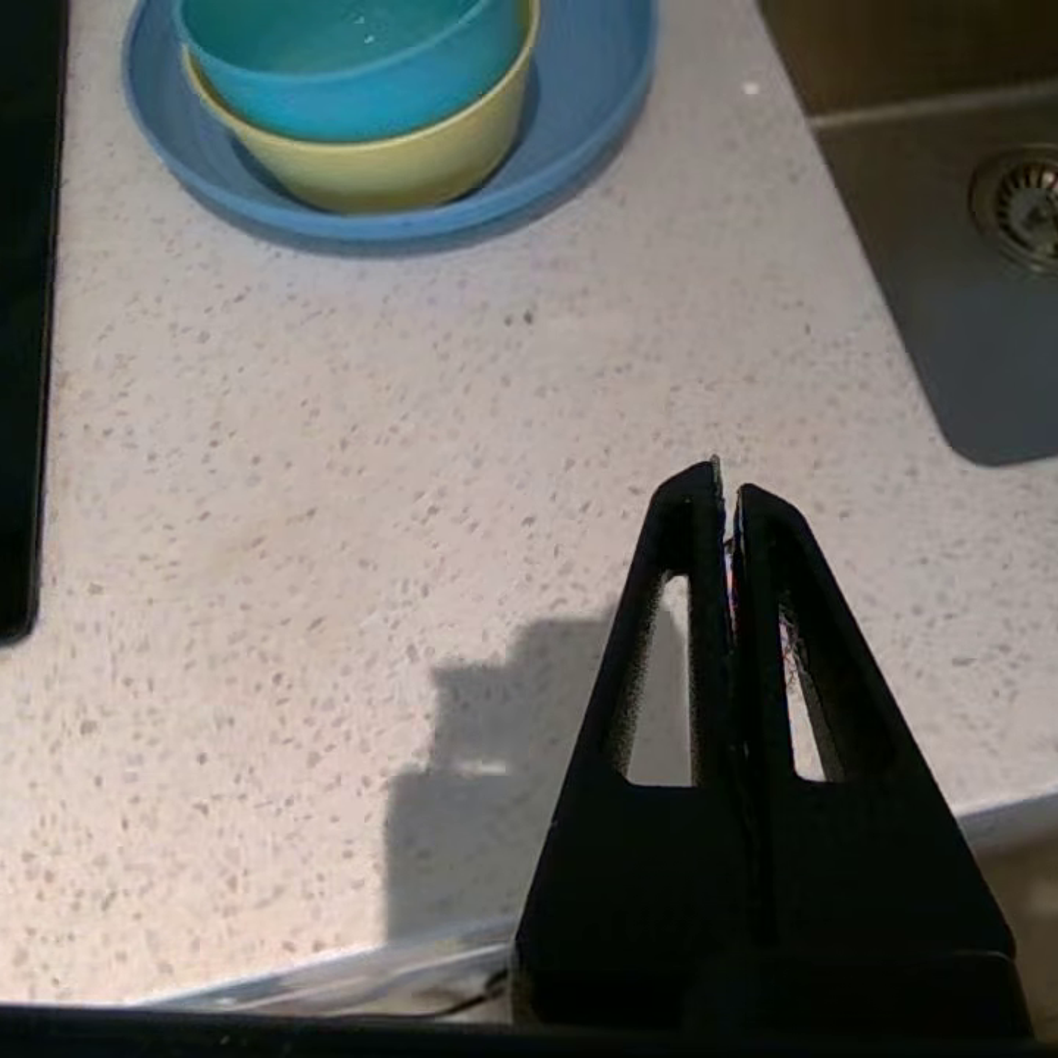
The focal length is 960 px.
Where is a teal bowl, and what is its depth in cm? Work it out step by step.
Pixel: (338, 85)
Edge pixels: (202, 71), (504, 71)
Size in pixels = 504 - 202 = 302 px
Real size ≈ 9.4 cm
Distance = focal length × real size / size in pixels = 960 × 9.4 / 302 = 29.9 cm
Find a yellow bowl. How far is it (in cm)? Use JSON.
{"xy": [397, 174], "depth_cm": 31.9}
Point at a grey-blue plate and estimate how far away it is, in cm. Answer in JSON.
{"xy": [594, 60], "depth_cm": 37.4}
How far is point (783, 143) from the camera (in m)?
0.375
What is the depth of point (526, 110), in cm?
37.3
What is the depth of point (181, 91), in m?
0.369
